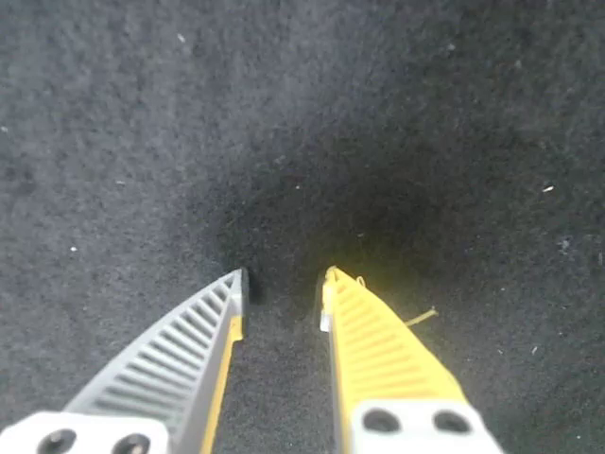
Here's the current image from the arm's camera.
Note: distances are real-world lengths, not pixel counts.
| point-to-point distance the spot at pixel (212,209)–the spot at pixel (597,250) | 5.1 inches. |
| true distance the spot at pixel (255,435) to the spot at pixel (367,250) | 4.0 inches. |
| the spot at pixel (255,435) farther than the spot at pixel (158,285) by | 1.4 inches. |
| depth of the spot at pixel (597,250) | 5.7 inches. |
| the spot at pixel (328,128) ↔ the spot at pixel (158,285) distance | 3.2 inches. |
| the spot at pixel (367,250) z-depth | 5.7 inches. |
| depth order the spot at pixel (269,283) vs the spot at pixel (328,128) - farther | The spot at pixel (269,283). |
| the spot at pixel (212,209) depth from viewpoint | 5.5 inches. |
